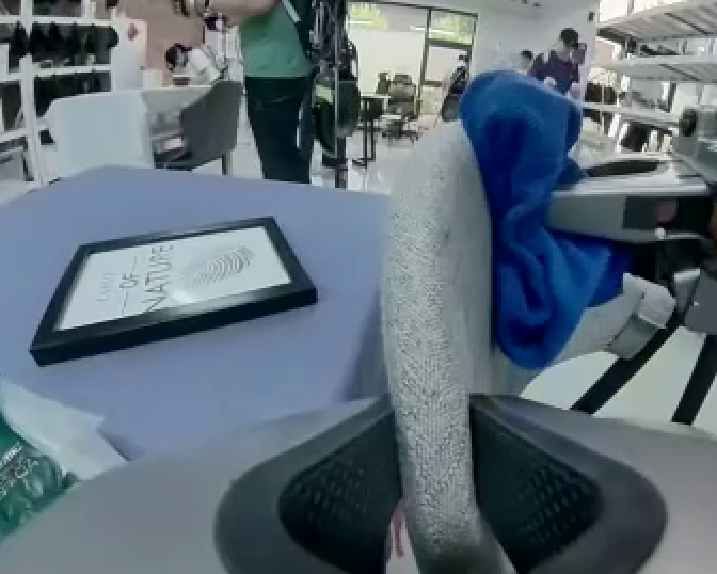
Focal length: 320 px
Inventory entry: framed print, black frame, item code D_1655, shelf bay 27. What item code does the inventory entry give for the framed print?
D_1655

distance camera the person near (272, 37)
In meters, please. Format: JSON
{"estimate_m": 1.024}

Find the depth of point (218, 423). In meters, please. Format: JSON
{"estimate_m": 0.164}

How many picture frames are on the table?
One frame

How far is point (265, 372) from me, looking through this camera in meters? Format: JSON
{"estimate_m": 0.193}

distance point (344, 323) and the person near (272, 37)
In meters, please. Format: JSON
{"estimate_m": 1.295}

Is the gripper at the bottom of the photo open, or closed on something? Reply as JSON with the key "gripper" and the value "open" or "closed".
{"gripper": "closed"}

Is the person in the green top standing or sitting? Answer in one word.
Standing

